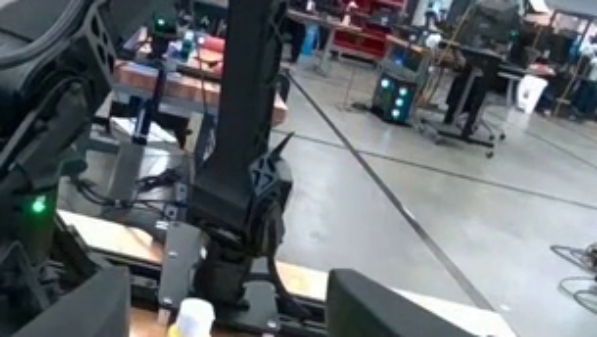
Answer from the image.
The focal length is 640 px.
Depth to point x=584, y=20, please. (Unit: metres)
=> roughly 5.89 meters
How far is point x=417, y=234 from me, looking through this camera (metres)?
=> roughly 3.78 meters
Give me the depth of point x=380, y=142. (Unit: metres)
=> roughly 5.49 meters
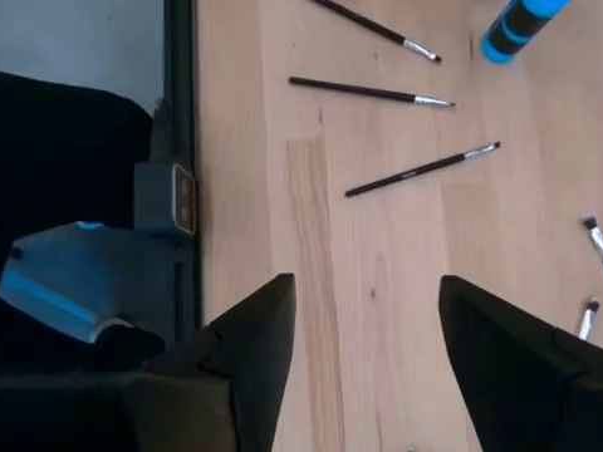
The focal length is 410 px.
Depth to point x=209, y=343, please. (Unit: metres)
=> roughly 0.07 meters
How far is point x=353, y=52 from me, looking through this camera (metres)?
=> roughly 0.34 meters
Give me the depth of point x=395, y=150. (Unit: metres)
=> roughly 0.33 meters
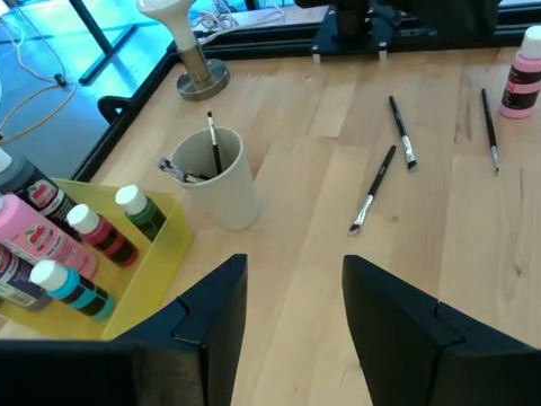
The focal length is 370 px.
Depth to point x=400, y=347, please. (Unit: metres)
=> roughly 0.07 meters
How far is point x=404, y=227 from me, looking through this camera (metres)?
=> roughly 0.39 meters
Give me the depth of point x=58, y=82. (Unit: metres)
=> roughly 2.81 meters
